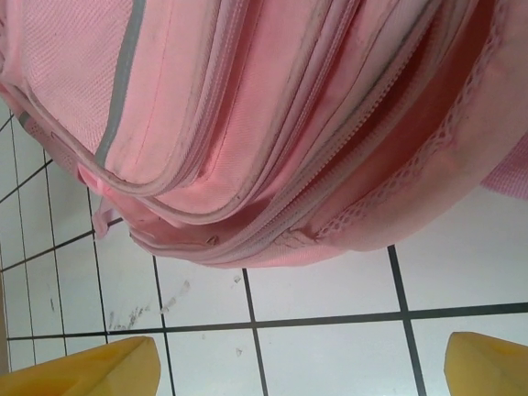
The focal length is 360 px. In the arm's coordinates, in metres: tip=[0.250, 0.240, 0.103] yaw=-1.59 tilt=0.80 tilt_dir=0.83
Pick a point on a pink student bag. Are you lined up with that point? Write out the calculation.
Pink student bag: at (115, 82)
Where the gripper would land, going straight down: (423, 298)
Gap right in the image: about -0.112 m
Gap up in the image: about 0.104 m
Image right, in the arm's axes = (cos(yaw), sin(yaw)) = (cos(-1.59), sin(-1.59)) = (-0.019, -1.000)
Image up, in the arm's axes = (-sin(yaw), cos(yaw)) = (1.000, -0.019)
Move = gap right * image right + gap up * image up = -0.112 * (-0.019, -1.000) + 0.104 * (1.000, -0.019) = (0.106, 0.110) m
New position = tip + move = (0.250, 0.240) + (0.106, 0.110) = (0.356, 0.350) m
Distance to move = sqrt(0.106^2 + 0.110^2) = 0.153 m
Lined up (within 0.02 m)? 0.153 >= 0.02, so no
